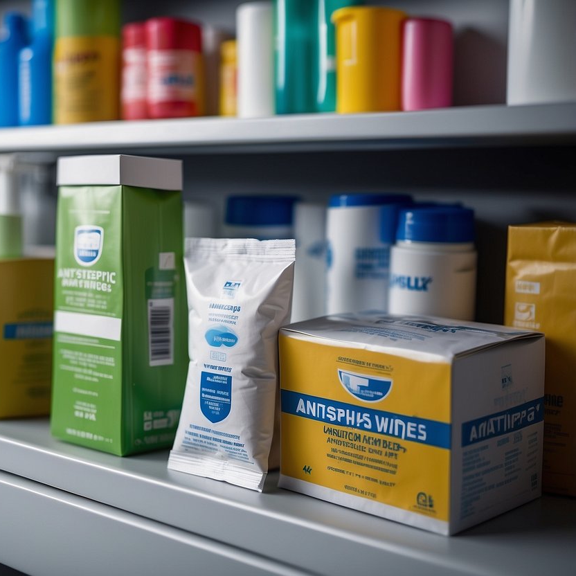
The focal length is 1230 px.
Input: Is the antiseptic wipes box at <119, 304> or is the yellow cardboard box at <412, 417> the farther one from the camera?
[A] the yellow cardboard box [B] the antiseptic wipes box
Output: B
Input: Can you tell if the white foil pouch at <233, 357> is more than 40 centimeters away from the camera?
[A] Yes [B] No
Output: A
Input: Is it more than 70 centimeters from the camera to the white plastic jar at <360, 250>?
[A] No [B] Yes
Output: B
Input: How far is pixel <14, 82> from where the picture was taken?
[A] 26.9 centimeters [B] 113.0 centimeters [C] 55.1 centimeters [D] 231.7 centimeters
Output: B
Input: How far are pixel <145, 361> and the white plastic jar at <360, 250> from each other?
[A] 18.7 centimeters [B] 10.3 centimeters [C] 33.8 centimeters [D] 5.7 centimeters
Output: A
